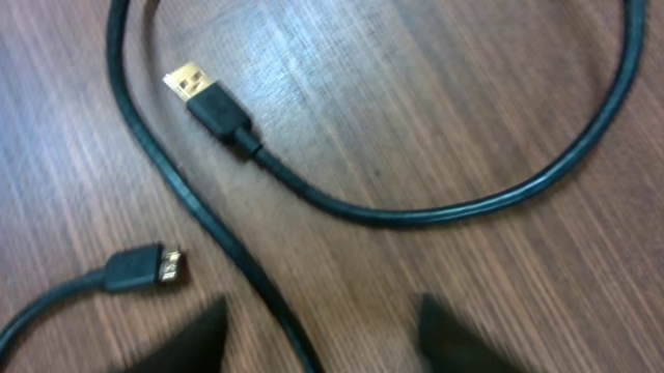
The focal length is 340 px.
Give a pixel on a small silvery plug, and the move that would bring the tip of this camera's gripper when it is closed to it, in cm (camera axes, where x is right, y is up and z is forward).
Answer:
(156, 266), offset (-5.9, 0.7, 2.0)

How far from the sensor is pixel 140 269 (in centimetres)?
11.5

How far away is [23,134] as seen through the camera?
13.4cm

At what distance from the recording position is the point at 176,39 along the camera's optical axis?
5.32 inches

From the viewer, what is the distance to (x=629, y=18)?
0.120 meters

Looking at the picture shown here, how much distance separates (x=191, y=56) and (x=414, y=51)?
3.46 inches

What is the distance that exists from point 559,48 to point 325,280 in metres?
0.123

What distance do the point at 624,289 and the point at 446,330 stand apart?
3.30 inches

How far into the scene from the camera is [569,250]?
4.58 inches

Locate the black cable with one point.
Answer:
(415, 216)

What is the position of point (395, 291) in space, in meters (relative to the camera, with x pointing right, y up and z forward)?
(0.024, -0.037, 0.118)

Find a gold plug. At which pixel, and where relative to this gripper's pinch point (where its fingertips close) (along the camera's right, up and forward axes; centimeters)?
(192,80), offset (-5.1, 7.4, 3.1)

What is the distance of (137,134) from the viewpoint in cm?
12.6

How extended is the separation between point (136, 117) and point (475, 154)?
0.127 meters

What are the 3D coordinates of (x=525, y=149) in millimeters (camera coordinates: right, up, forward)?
(72, 13, 122)

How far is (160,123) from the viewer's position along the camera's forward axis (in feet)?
0.430

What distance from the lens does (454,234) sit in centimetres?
11.9
